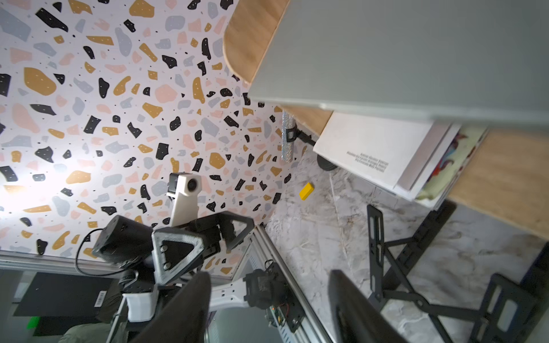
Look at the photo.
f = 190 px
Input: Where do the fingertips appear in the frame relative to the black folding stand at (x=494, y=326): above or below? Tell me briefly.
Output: In the frame, the fingertips are above the black folding stand at (x=494, y=326).
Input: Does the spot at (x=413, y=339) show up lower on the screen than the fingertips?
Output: Yes.
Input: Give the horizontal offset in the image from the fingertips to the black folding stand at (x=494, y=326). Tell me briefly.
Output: Should be 25.5 cm to the right.
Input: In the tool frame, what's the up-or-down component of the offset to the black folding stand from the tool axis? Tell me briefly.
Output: 15.9 cm down.
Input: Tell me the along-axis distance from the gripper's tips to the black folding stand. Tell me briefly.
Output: Estimated 6.1 cm.
